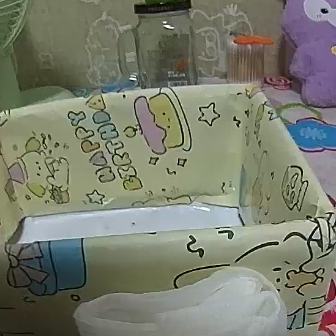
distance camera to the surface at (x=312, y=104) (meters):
0.466
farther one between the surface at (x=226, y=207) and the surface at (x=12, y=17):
surface at (x=12, y=17)
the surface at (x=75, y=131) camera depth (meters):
0.248
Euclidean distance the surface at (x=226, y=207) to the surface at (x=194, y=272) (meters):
0.154
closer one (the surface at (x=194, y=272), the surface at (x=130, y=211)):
surface at (x=194, y=272)
